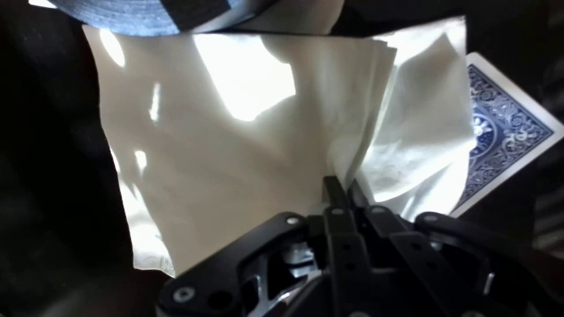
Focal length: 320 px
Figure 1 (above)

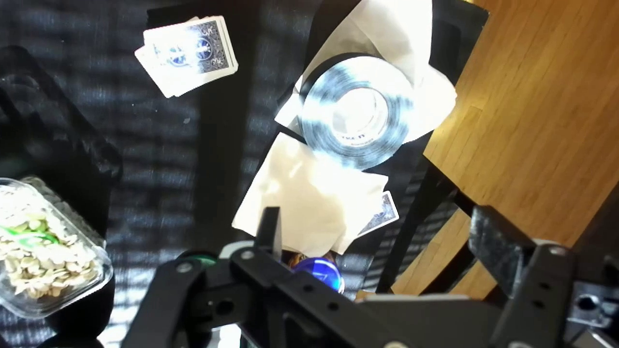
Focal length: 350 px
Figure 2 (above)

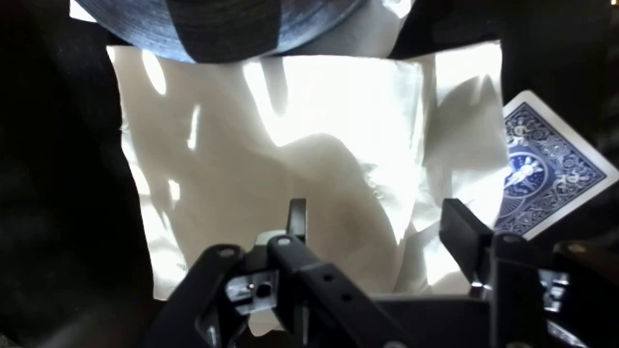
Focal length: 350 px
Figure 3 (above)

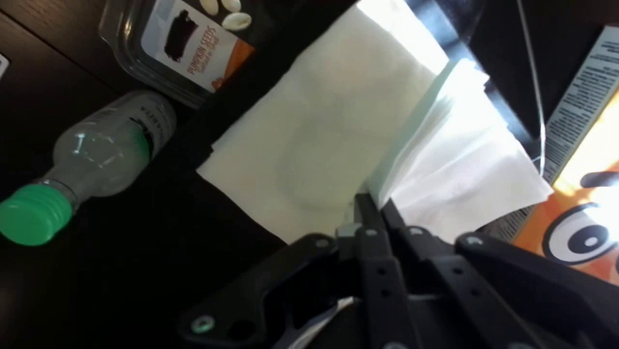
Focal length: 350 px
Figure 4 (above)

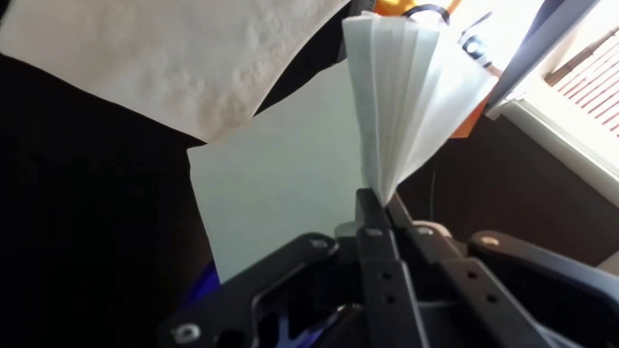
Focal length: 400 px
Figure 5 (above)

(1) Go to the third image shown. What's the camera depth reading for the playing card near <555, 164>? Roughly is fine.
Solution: 7 inches
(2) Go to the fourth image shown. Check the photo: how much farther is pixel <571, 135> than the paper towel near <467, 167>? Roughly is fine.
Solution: 4 inches
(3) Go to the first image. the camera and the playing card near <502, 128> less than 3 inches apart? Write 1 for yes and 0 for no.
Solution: 0
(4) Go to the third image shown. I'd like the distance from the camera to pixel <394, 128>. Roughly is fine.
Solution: 7 inches
